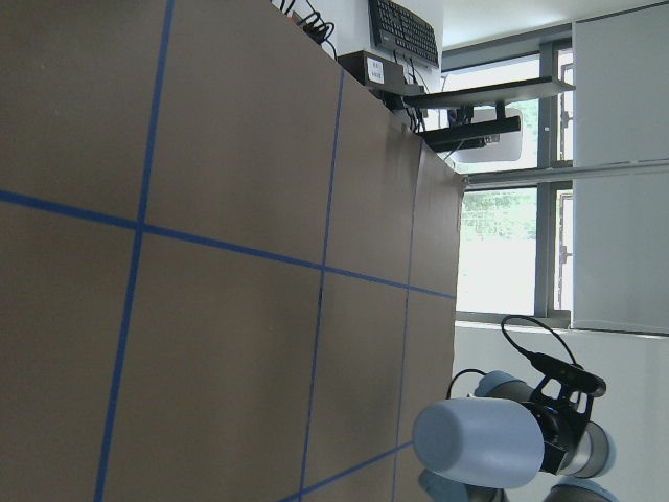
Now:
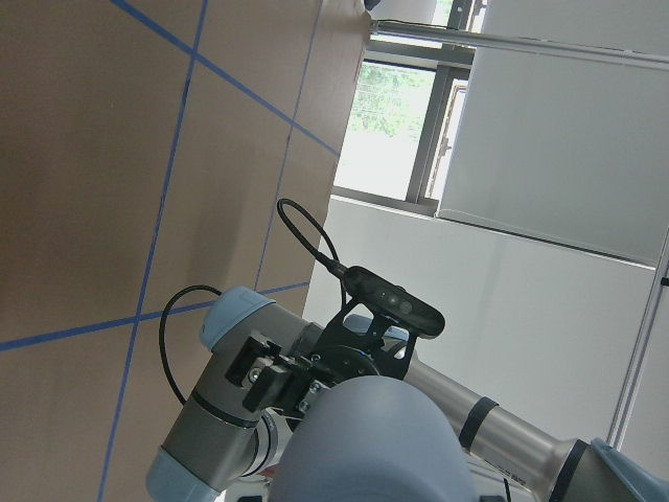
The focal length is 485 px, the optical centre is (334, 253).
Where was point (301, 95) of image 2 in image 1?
[411, 262]
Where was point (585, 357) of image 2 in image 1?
out of view
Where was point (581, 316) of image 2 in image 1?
out of view
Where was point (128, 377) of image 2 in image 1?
out of view
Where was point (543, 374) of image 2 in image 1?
out of view
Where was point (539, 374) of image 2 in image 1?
out of view
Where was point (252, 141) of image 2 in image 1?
[376, 314]
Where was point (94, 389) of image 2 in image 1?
out of view
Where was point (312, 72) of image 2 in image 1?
[417, 240]
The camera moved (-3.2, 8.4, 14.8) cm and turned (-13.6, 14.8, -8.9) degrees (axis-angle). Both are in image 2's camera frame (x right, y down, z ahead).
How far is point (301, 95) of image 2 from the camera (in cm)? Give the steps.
Same point in image 1: (411, 262)
Lens distortion: small
Corrected for the turn = (411, 262) rotated by (13.6, -14.8, 8.9) degrees = (292, 148)
Disparity in y = 148 - 95 = 53 px
Pixels from centre = 148 - 253 = -105 px
Depth = (focal length * move down - pixels from centre * move ahead) / disparity = (485 * 8.4 - (-105) * 14.8) / 53 = (4074 - (-1554)) / 53 = 5628 / 53 = 106.2 cm
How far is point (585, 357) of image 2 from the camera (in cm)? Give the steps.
Same point in image 1: out of view, so can't triangulate
Depth: about 213.3 cm
